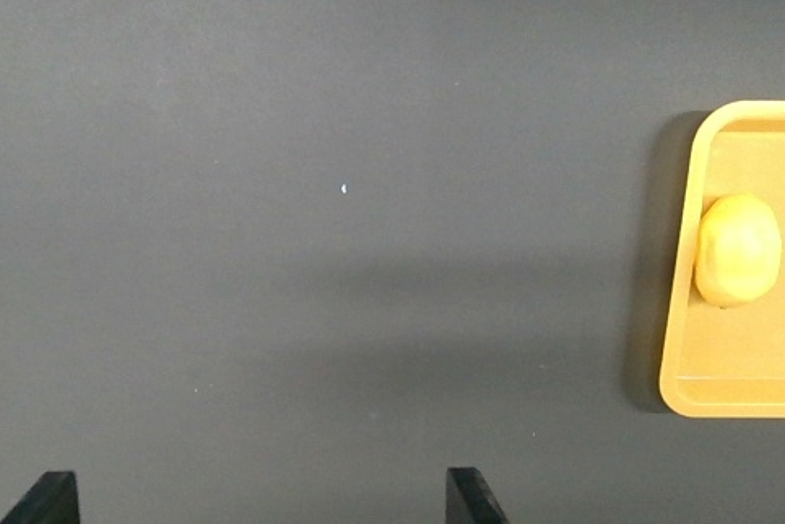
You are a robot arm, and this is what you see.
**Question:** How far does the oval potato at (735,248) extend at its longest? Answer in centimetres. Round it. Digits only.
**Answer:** 9

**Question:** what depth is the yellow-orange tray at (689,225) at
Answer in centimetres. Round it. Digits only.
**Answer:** 50

